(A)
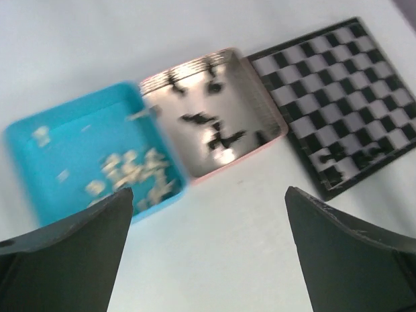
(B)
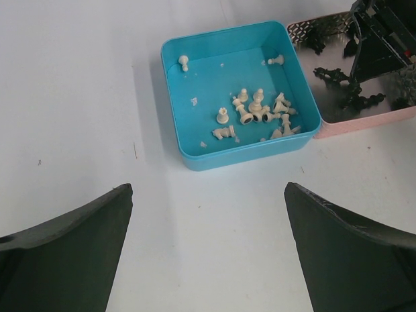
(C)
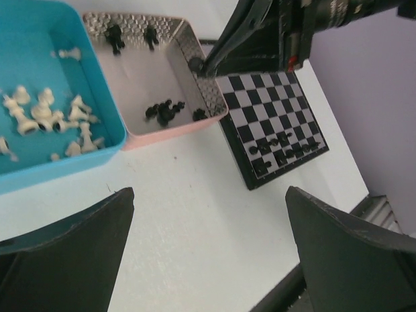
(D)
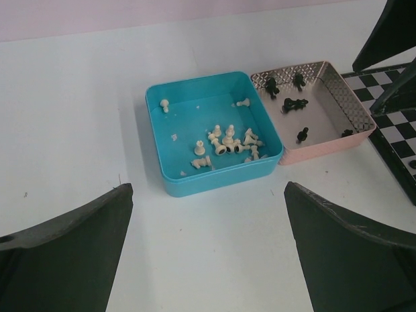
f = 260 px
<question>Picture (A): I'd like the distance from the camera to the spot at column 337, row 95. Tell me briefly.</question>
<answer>Depth: 47.3 centimetres.</answer>
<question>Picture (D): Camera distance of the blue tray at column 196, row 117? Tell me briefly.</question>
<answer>Roughly 47.7 centimetres from the viewpoint.</answer>
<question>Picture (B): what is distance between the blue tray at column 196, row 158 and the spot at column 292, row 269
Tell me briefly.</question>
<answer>Straight line: 18.3 centimetres.</answer>
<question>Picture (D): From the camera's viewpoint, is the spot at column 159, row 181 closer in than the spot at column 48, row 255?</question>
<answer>Nope.</answer>
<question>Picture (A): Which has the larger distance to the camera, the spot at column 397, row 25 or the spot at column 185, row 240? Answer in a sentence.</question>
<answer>The spot at column 397, row 25 sits farther back.</answer>
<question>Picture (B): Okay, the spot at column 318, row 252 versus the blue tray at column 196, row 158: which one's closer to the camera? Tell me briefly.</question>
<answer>The spot at column 318, row 252, it seems.</answer>
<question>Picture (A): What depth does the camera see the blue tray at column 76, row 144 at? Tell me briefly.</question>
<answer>39.7 centimetres or so.</answer>
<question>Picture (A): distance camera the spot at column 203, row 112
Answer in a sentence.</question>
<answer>It's roughly 44.0 centimetres from the lens.</answer>
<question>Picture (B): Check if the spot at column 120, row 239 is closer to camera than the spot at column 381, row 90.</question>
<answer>Yep.</answer>
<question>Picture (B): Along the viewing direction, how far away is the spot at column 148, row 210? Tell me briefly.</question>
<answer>Maybe 35.4 centimetres.</answer>
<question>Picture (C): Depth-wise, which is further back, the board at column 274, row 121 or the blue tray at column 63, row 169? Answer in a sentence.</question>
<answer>The board is further away.</answer>
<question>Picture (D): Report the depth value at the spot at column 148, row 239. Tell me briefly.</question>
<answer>36.9 centimetres, roughly.</answer>
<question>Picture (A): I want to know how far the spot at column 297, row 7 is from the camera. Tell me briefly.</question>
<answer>Somewhere near 53.3 centimetres.</answer>
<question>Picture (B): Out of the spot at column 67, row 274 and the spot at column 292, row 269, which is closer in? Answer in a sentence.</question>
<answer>The spot at column 67, row 274 is the nearer one.</answer>
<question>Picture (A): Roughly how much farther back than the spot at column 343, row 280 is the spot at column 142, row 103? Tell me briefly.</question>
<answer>Looks like 32.1 centimetres.</answer>
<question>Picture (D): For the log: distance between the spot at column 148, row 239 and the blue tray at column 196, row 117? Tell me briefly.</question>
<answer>Close to 22.5 centimetres.</answer>
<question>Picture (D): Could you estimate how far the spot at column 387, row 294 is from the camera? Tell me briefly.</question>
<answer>Depth: 6.5 centimetres.</answer>
